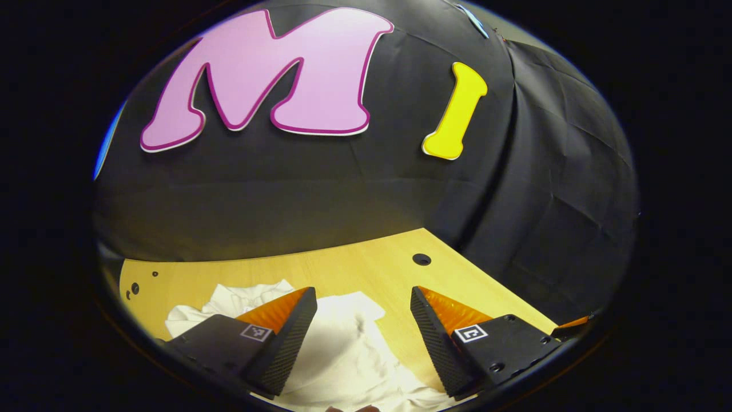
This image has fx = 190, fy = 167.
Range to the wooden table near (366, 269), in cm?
41 centimetres
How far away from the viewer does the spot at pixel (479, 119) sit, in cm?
36 centimetres
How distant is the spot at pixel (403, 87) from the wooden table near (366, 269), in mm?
426 millimetres
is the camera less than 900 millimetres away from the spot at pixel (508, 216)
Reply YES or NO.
YES
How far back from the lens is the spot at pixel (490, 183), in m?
0.58 metres
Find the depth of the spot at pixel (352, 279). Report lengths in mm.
374 millimetres
